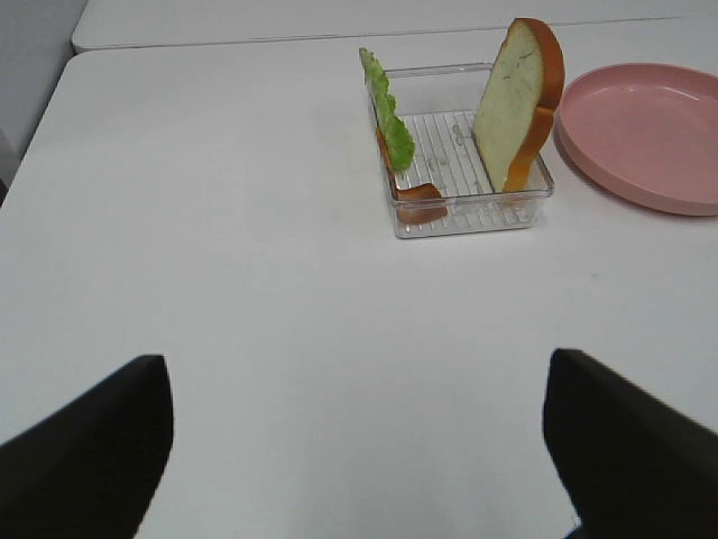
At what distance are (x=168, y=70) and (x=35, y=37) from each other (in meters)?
0.140

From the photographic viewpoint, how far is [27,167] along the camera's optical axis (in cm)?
53.8

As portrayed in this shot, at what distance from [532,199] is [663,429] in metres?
0.387

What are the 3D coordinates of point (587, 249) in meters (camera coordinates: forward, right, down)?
(0.468, 0.193, 0.004)

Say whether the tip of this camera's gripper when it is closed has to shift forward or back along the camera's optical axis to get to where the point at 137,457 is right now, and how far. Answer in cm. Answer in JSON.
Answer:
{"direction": "back", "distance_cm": 1.8}

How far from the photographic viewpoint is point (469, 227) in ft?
1.565

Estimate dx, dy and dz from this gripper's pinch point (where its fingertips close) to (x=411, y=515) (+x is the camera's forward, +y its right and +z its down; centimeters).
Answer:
(21.1, 3.2, 12.9)

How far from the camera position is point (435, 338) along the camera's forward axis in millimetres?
412

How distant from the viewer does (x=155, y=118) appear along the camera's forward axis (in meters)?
0.588

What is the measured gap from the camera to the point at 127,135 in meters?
0.570

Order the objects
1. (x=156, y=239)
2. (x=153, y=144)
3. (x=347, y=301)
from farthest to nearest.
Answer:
(x=153, y=144)
(x=156, y=239)
(x=347, y=301)

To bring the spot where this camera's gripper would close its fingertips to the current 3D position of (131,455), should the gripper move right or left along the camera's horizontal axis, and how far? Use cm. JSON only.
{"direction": "left", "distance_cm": 4.0}

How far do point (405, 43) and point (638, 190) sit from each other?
340 mm

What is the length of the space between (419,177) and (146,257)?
0.254 m

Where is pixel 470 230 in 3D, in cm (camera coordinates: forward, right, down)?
(47.8, 9.8, -1.2)

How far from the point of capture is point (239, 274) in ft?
1.481

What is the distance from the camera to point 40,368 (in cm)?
39.7

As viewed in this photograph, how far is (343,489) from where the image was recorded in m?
0.342

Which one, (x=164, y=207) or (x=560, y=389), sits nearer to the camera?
(x=560, y=389)

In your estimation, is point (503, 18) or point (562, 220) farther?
point (503, 18)

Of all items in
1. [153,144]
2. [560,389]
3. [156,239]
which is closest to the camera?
[560,389]

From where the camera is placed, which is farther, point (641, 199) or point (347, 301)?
point (641, 199)

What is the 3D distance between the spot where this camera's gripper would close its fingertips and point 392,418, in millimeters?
266

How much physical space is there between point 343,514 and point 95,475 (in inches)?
10.87

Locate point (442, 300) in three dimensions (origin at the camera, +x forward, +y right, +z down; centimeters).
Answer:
(43.5, 6.7, 4.3)

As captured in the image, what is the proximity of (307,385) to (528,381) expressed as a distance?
0.507 ft

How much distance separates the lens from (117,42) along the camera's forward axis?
2.259 feet
